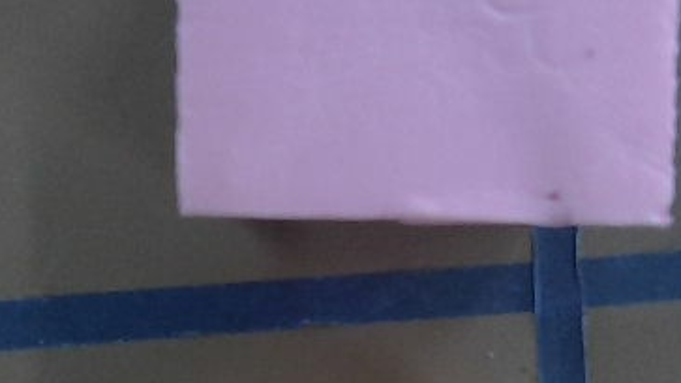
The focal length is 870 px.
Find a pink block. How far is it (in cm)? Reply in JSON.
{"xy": [430, 8], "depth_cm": 10.6}
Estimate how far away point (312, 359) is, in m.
0.167
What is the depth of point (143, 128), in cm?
16.2
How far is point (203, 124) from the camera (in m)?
0.105
